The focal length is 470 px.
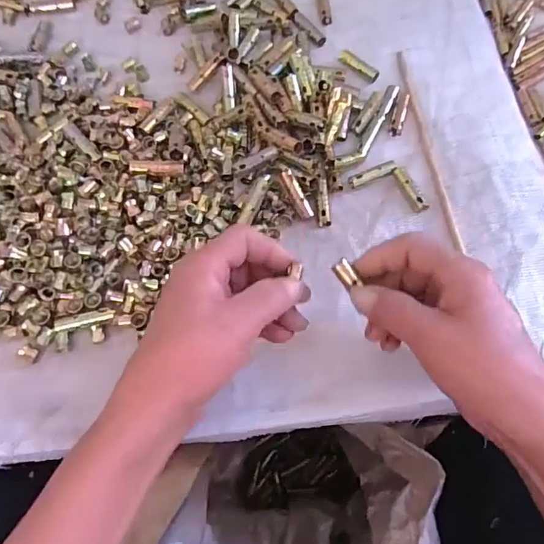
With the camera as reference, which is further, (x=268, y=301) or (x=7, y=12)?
(x=7, y=12)

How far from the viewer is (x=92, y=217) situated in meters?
0.359

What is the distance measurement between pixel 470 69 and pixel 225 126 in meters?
0.231

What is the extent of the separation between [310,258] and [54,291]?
0.615 feet

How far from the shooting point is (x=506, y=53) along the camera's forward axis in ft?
1.484

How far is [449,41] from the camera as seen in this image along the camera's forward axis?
1.441 ft

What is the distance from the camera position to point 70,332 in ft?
1.126

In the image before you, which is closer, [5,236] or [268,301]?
[268,301]

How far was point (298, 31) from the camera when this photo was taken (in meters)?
0.454

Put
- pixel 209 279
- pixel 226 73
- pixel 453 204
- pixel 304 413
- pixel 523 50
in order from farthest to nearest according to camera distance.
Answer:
1. pixel 523 50
2. pixel 226 73
3. pixel 453 204
4. pixel 304 413
5. pixel 209 279

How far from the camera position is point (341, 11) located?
0.474 metres

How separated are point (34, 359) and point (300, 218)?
0.711ft

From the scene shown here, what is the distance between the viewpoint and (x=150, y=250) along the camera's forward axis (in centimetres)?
35.5

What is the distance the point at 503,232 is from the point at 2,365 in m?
0.371

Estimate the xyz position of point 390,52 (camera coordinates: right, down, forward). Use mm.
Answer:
(112, -208, 445)

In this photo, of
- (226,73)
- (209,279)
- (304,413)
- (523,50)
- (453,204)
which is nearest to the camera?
(209,279)

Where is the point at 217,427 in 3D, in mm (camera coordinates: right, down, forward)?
(-35, 101, 308)

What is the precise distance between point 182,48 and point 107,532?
40.1 cm

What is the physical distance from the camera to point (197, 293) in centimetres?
25.5

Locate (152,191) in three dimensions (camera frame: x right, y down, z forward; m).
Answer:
(-0.093, -0.063, 0.373)

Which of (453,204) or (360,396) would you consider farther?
(453,204)

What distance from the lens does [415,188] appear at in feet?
1.234

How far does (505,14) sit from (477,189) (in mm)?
230
